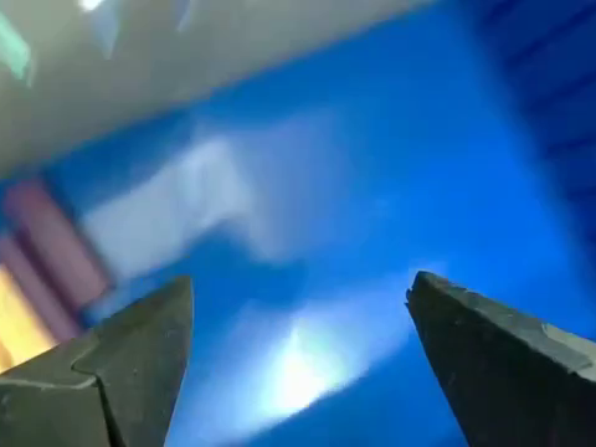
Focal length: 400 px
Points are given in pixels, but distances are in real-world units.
Prompt: How distant is the spot at pixel (330, 211) from the spot at pixel (498, 78)?
Response: 14.6 cm

Prompt: Camera-to-spot at pixel (354, 425) range?
Response: 25.5 cm

Prompt: Where along the depth axis is the spot at pixel (118, 317), counting from the camera?
Response: 7.5 cm

Prompt: how far away is the spot at pixel (565, 169) from the camera in this shot
Response: 26.9 cm

Prompt: Can you tell how far the spot at pixel (577, 113) is from the camera?
Response: 24.4 cm

Prompt: The spot at pixel (204, 42) is it farther from camera than the spot at pixel (330, 211)? Reply YES or NO.
Response: NO

Prompt: Find the depth of the spot at pixel (498, 78).
Response: 27.9 cm

